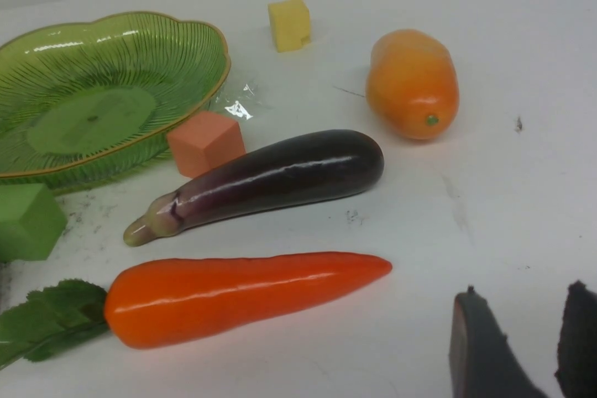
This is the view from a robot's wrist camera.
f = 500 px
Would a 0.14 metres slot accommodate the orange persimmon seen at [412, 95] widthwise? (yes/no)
yes

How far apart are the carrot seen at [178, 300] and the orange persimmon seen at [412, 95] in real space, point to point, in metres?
About 0.196 metres apart.

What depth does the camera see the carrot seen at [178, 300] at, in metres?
0.247 metres.

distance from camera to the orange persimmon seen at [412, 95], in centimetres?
33.3 centimetres, roughly.

